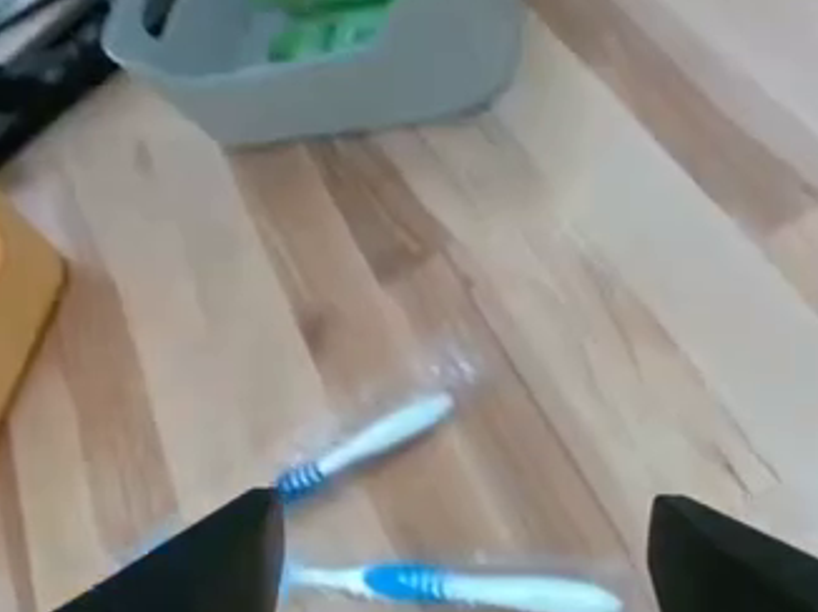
horizontal and vertical end effector correction for the toothbrush at x=402, y=583:
Left by 0.7 centimeters / down by 11.5 centimeters
jaw tips to the toothbrush at x=402, y=583 forward along the approach axis:
15.6 centimeters
